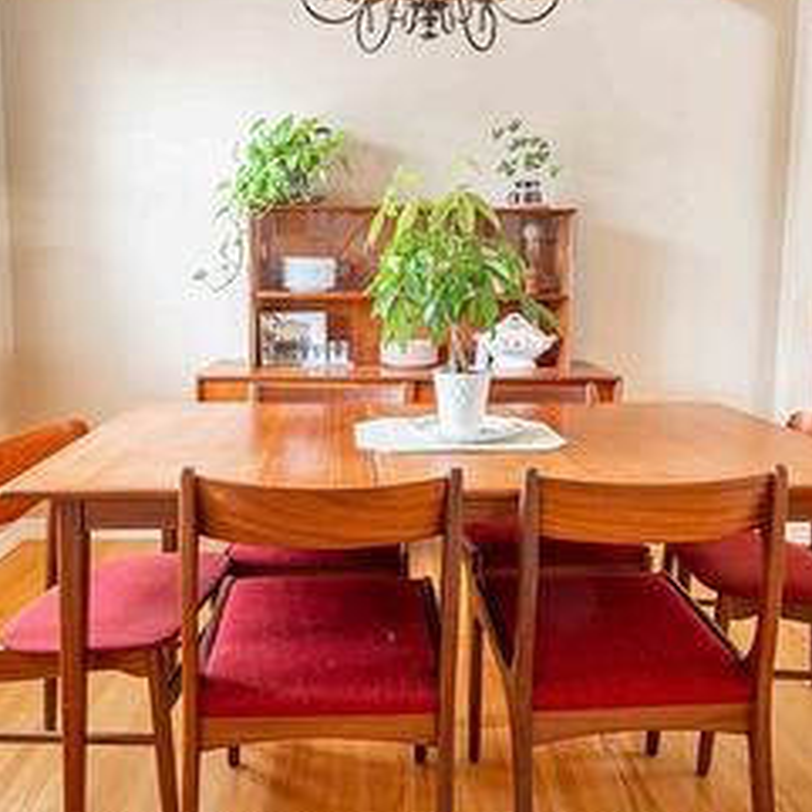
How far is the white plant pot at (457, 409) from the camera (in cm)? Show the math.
Edge pixels: (461, 369), (461, 441)
True span ~ 16.3 cm
Apparent span = 441 - 369 = 72 px
Focal length ~ 790 px
Depth = focal length * true span / apparent span = 790 * 16.3 / 72 = 178.8 cm
